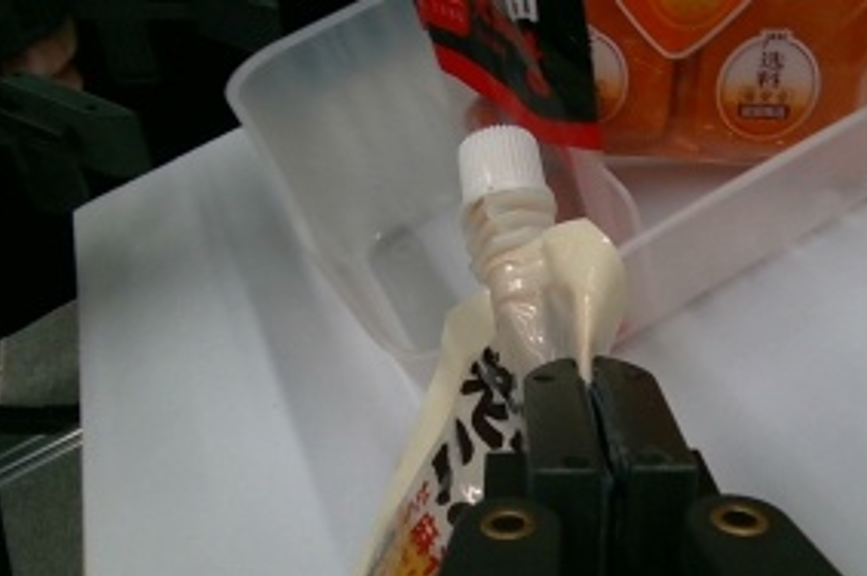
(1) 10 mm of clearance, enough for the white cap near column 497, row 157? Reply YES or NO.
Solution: NO
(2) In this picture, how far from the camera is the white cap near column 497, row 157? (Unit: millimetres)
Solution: ~166 mm
